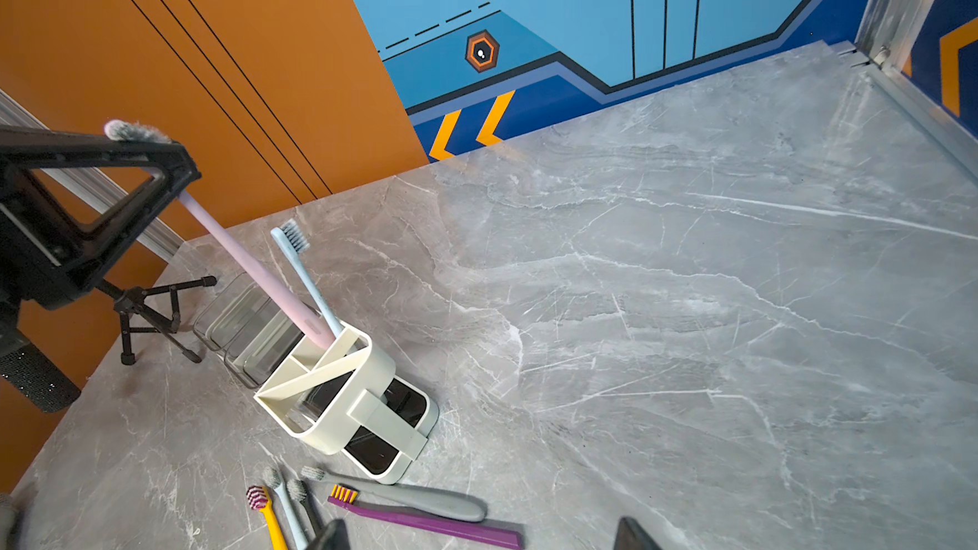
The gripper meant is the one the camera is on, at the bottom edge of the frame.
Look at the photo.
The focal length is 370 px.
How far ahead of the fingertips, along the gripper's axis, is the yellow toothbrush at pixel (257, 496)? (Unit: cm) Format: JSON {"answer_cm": 18.4}
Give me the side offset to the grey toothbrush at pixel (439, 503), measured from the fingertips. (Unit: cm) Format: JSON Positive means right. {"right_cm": -3.6}
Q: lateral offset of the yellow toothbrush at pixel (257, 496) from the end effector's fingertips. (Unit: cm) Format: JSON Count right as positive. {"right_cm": -21.3}
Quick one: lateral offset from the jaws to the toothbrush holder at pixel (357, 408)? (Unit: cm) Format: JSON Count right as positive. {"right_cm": -8.9}
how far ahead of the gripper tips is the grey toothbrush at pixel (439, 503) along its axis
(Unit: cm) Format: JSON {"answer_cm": 14.8}
